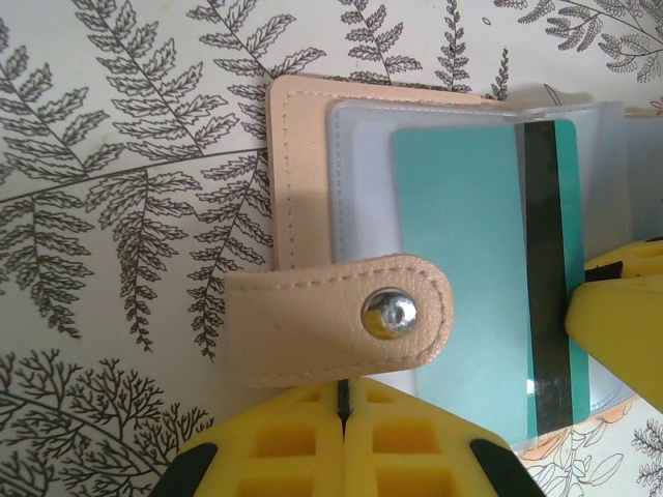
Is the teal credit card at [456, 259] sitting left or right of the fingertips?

Right

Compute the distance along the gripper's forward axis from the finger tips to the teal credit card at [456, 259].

0.8 in

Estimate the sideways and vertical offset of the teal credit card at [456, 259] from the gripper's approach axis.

Right: 1.1 in and up: 1.0 in

